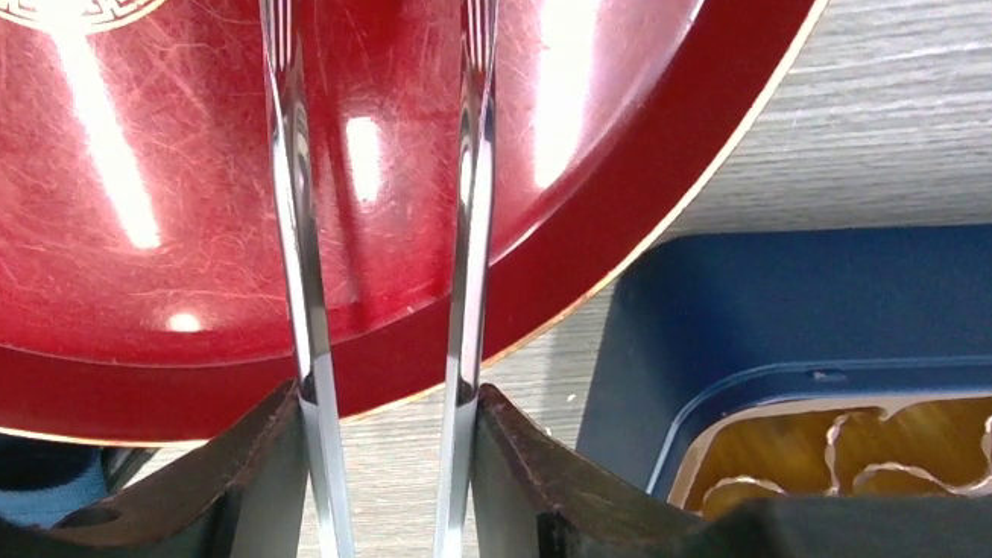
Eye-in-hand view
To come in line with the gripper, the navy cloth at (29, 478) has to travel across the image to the right.
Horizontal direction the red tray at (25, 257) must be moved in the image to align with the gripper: right.
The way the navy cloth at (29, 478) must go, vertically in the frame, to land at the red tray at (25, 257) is up.
